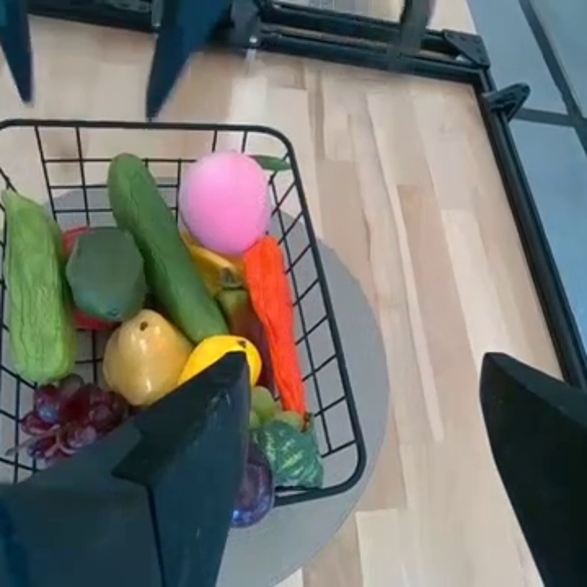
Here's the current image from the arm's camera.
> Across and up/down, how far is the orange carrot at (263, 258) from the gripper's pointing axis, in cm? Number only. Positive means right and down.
[-4.3, 6.2]
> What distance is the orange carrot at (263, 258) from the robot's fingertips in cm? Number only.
30.1
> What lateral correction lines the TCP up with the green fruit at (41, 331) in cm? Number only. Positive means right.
-18.1
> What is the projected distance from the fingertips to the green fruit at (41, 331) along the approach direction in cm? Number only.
20.9
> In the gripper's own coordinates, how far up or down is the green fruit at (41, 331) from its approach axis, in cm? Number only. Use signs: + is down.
8.6
